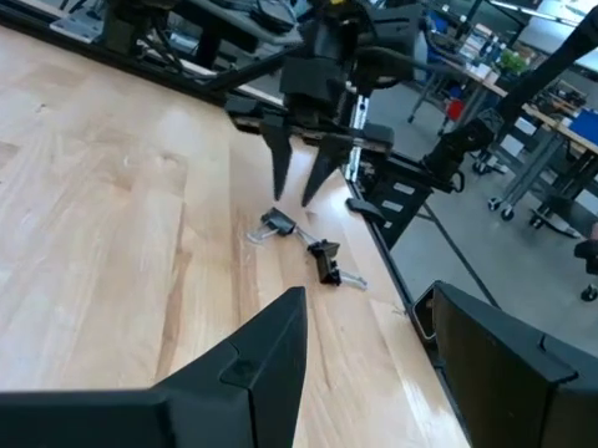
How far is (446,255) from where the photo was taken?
8.642 ft

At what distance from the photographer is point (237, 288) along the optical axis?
1.102ft

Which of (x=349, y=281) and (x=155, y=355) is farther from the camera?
(x=349, y=281)

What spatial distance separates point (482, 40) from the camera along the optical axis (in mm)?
4714

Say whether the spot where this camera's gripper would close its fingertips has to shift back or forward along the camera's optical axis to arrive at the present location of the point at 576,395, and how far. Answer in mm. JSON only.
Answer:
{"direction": "back", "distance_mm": 58}

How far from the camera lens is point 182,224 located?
37.5 cm

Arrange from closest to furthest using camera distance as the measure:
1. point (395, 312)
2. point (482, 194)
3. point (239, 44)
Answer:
point (395, 312)
point (239, 44)
point (482, 194)

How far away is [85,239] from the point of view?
0.313m

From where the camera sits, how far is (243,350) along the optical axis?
71 millimetres

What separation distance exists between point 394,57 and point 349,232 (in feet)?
0.675

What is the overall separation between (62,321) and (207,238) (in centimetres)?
14.3

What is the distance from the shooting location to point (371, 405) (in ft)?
0.955

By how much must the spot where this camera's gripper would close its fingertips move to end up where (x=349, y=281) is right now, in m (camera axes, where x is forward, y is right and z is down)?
(0.300, 0.033, 0.039)

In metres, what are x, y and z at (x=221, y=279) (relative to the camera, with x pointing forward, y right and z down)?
(0.336, -0.063, 0.046)

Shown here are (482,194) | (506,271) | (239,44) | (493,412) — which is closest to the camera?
(493,412)

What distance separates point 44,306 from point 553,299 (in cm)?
327.2

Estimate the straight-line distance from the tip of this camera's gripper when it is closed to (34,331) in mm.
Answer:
218

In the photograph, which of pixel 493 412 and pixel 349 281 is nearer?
pixel 493 412

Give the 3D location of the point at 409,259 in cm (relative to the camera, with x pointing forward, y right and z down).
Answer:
(238.3, 66.6, 21.3)

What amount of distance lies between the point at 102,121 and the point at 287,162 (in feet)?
0.701

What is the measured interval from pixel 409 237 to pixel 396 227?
1887mm

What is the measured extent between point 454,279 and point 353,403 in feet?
7.629

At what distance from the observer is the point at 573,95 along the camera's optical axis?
11.502 feet

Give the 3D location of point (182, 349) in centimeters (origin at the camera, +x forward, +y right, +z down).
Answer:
(26.8, -7.5, 8.2)

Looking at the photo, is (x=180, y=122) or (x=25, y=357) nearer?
(x=25, y=357)

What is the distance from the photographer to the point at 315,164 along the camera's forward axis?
428 mm

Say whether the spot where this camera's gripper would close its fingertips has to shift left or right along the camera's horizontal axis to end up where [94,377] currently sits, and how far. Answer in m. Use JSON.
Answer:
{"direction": "left", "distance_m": 0.132}
